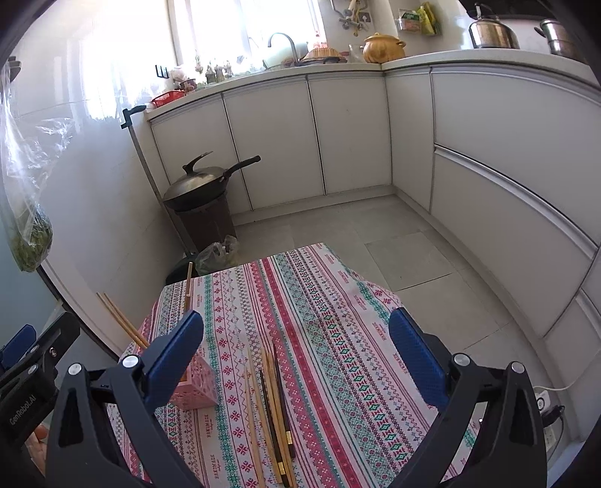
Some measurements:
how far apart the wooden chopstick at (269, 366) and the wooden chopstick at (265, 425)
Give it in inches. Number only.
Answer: 4.0
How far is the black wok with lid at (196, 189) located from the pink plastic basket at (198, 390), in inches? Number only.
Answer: 29.5
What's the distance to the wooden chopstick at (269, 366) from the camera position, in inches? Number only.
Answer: 13.3
